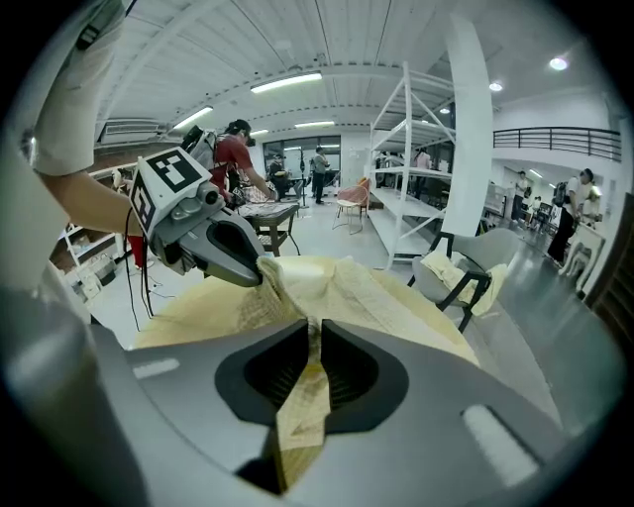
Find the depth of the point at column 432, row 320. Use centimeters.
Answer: 21.9 centimeters
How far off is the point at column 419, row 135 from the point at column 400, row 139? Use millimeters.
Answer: 318 millimeters
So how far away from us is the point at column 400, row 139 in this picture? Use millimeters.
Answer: 1453 millimeters
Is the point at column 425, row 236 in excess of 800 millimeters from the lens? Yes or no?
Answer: Yes
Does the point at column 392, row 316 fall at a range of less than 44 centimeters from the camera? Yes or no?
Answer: Yes
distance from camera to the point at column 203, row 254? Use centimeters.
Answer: 13.3 centimeters
